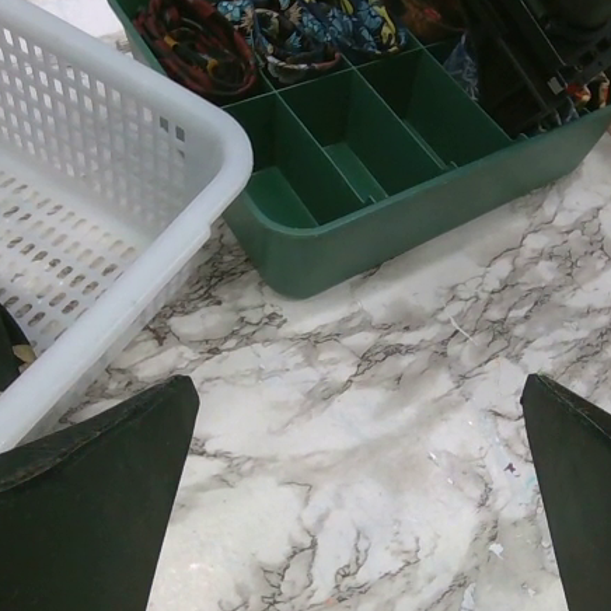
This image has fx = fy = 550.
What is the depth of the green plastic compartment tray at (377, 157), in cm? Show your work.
Real size ≈ 12.9 cm
Edges: (390, 58), (467, 220)
Size in pixels = √((467 − 390)² + (220 − 58)²) = 179 px
Distance from the camera = focal length × real size / size in pixels = 550 × 12.9 / 179 = 39.6 cm
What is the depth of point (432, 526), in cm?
30.2
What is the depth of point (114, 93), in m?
0.290
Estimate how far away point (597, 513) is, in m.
0.099
